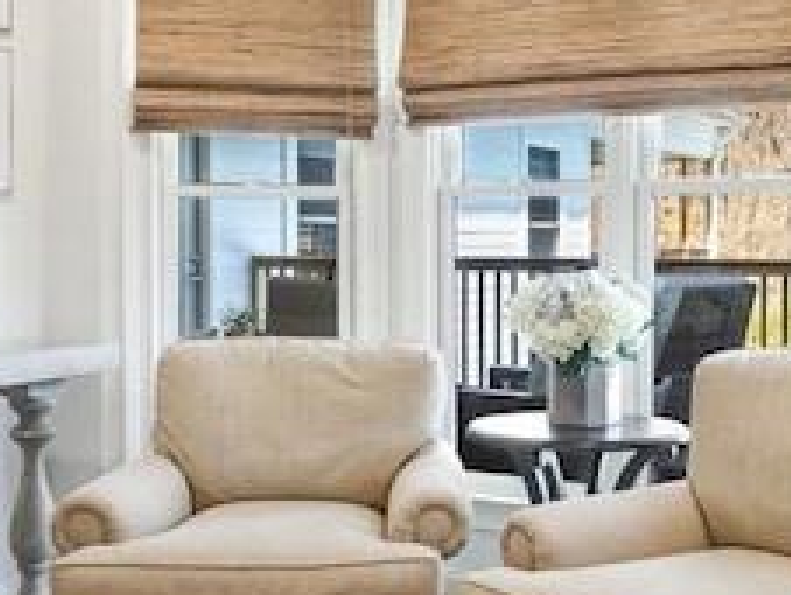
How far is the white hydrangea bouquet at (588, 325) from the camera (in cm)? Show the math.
Edges: (507, 317), (650, 317)
True span ≈ 36.6 cm
Apparent span = 650 − 507 = 143 px
Focal length ≈ 1220 px
Depth = focal length × true span ÷ apparent span = 1220 × 36.6 ÷ 143 = 312.3 cm
